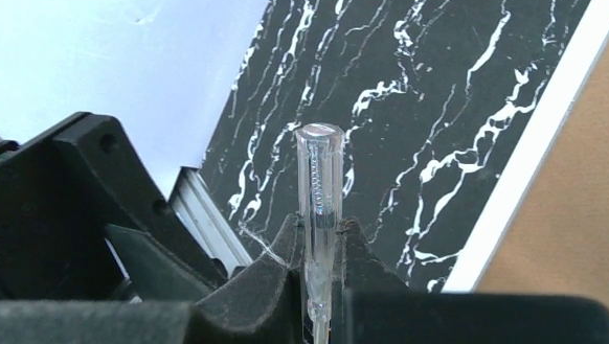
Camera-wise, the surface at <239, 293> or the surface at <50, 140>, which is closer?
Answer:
The surface at <239, 293>
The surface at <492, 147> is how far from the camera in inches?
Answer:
Approx. 12.0 inches
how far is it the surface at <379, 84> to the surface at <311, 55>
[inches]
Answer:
Approx. 4.7 inches
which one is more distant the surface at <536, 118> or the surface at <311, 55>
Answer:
The surface at <311, 55>
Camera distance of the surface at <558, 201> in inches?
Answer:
Approx. 9.7 inches
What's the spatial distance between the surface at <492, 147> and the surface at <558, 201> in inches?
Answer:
Approx. 2.8 inches
